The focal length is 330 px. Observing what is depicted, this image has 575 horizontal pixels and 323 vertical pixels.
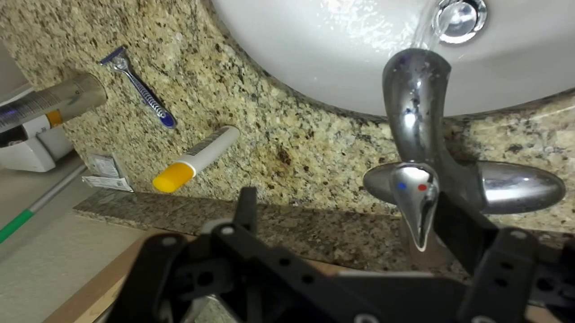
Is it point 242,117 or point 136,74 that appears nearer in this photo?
point 242,117

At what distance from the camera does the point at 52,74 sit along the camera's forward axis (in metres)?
0.585

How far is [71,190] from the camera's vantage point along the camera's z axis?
846 mm

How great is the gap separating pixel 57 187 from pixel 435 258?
0.758 m

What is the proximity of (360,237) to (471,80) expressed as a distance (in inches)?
7.73

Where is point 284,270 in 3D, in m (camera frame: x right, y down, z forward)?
(-0.001, 0.029, 0.088)

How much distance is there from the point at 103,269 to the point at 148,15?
33.7 cm

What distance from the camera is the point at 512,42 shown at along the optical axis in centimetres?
33.6

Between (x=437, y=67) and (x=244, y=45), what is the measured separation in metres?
0.228

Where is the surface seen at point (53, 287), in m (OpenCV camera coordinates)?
(-0.349, 0.187, 0.493)

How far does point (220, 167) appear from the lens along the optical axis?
46.8cm

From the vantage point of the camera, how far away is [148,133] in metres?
0.521

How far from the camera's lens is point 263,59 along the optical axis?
0.360 m

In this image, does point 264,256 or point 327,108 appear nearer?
point 264,256

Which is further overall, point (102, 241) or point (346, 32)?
point (102, 241)

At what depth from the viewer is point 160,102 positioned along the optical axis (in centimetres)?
45.9

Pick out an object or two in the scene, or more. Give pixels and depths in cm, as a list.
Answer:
- razor (142, 87): 45.2 cm
- yellow-capped bottle (197, 156): 35.6 cm

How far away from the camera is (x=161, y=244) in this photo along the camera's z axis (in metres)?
0.104
